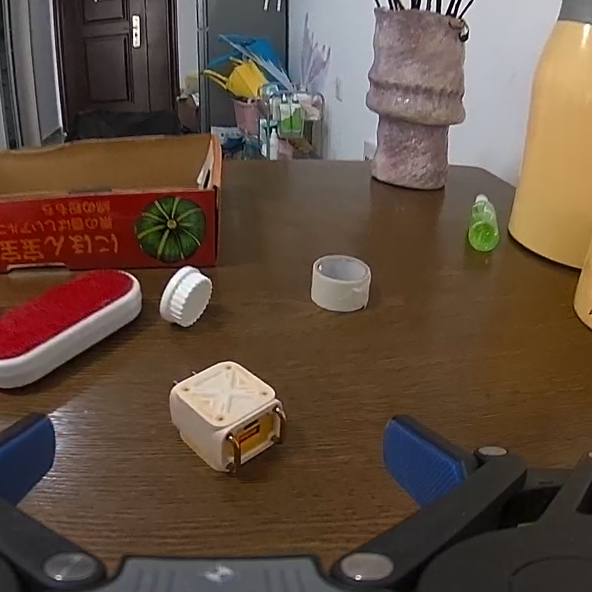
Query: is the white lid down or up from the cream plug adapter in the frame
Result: Up
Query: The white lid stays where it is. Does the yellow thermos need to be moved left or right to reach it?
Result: Left
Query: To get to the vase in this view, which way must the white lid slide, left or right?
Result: Right
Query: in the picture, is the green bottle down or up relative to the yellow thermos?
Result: Down
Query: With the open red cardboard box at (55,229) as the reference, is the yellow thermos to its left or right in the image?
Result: Right
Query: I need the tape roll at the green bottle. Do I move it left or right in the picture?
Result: Right
